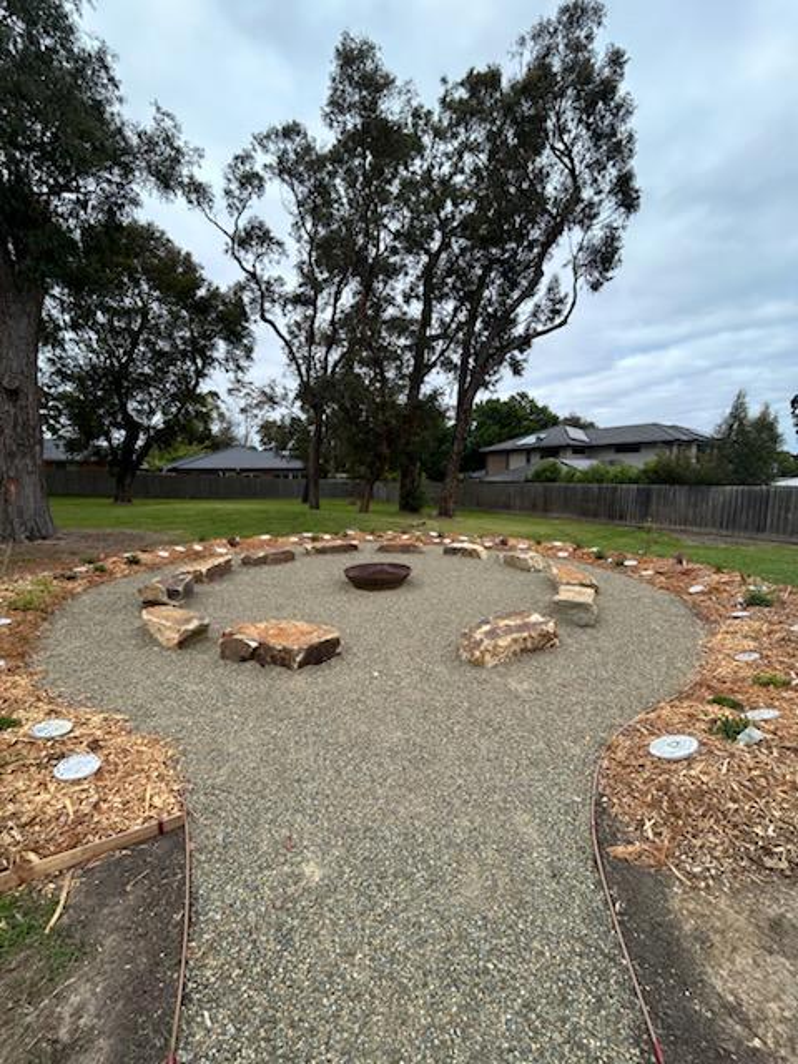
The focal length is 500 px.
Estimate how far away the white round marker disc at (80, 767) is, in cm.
230.7
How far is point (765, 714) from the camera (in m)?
2.735
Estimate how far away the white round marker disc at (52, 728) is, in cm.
262.1
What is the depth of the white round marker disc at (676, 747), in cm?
248.0
